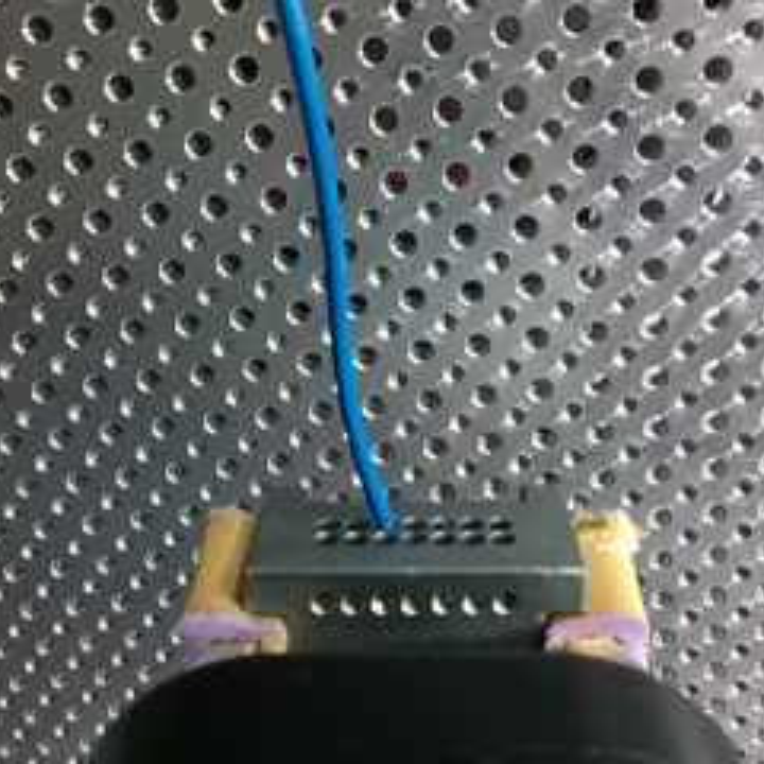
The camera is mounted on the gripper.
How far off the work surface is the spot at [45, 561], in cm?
It's 0.0 centimeters up.

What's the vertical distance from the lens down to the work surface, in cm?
It's 30.3 centimeters up.

